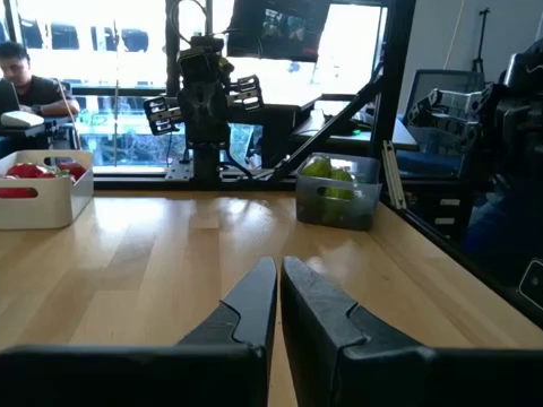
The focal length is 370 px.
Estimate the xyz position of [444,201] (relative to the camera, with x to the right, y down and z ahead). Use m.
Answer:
(0.388, -0.004, 0.853)

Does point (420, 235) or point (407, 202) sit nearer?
point (420, 235)

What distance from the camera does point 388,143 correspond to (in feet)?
2.600

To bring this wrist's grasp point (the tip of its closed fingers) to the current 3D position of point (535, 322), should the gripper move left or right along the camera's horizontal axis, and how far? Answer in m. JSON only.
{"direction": "right", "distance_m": 0.279}

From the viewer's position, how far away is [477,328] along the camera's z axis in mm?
391

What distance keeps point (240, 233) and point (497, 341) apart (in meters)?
0.352

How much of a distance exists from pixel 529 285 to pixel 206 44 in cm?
53.1

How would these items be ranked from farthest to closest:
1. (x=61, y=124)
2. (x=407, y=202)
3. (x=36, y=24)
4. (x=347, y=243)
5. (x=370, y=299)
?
(x=36, y=24), (x=61, y=124), (x=407, y=202), (x=347, y=243), (x=370, y=299)

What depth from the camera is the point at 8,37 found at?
2990 millimetres

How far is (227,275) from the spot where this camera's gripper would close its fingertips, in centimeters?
36.1

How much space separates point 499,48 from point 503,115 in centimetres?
350.3

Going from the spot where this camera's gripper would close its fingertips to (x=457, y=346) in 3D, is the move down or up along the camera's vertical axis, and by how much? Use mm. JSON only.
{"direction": "down", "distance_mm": 118}

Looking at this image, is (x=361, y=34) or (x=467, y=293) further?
(x=361, y=34)

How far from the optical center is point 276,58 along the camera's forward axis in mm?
1228

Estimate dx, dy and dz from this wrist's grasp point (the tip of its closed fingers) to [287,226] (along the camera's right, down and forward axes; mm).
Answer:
(24, 19, 509)

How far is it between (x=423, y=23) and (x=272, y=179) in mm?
3253

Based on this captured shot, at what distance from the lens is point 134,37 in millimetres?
3179

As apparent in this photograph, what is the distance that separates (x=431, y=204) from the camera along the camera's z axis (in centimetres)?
85.1

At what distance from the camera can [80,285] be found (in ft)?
1.345

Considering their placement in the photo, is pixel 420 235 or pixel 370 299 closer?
pixel 370 299

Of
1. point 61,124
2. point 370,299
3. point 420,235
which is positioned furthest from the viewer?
point 61,124

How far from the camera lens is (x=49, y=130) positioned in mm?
2207

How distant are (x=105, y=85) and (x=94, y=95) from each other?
14.1 cm

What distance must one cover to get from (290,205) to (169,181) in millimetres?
259

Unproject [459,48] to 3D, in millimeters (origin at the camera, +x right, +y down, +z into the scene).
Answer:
(1688, -1401, 3407)

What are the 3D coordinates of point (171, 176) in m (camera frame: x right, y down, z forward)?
(-0.217, -0.057, 0.776)

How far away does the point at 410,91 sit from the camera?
2.859 m
